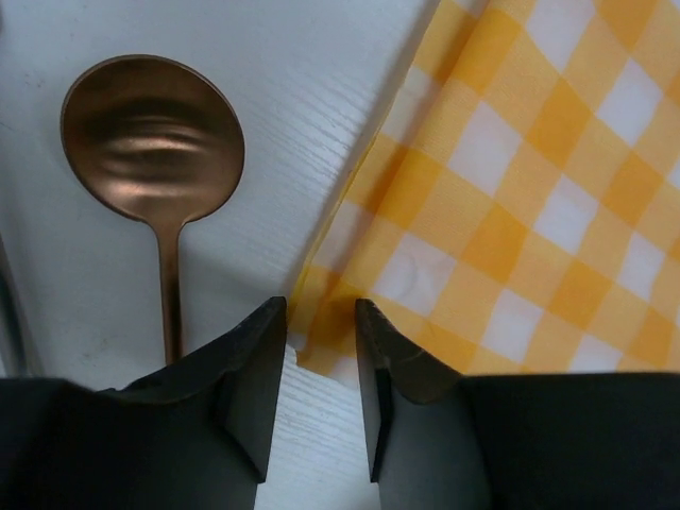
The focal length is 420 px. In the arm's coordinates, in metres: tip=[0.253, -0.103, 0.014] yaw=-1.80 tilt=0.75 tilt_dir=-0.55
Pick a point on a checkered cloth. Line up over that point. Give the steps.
Checkered cloth: at (506, 220)
Going straight down, the gripper lands at: (325, 305)
Error right in the image: about 0.072 m
Error up in the image: about 0.029 m
Image right, in the arm's axes = (cos(yaw), sin(yaw)) = (cos(-1.80), sin(-1.80)) = (-0.227, -0.974)
Image up, in the arm's axes = (-sin(yaw), cos(yaw)) = (0.974, -0.227)
Move = error right * image right + error up * image up = 0.072 * (-0.227, -0.974) + 0.029 * (0.974, -0.227) = (0.012, -0.077) m
Goal = tip + move = (0.253, -0.103) + (0.012, -0.077) = (0.265, -0.180) m
Length of the move = sqrt(0.012^2 + (-0.077)^2) = 0.078 m
Lined up already (within 0.02 m)? 0.078 >= 0.02, so no
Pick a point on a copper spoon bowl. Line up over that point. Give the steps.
Copper spoon bowl: at (152, 135)
Going straight down, the gripper lands at: (325, 305)
Error right in the image: about -0.051 m
Error up in the image: about 0.057 m
Image right, in the arm's axes = (cos(yaw), sin(yaw)) = (cos(-1.80), sin(-1.80)) = (-0.227, -0.974)
Image up, in the arm's axes = (-sin(yaw), cos(yaw)) = (0.974, -0.227)
Move = error right * image right + error up * image up = -0.051 * (-0.227, -0.974) + 0.057 * (0.974, -0.227) = (0.067, 0.037) m
Goal = tip + move = (0.253, -0.103) + (0.067, 0.037) = (0.320, -0.066) m
Length of the move = sqrt(0.067^2 + 0.037^2) = 0.077 m
Lined up already (within 0.02 m)? 0.077 >= 0.02, so no
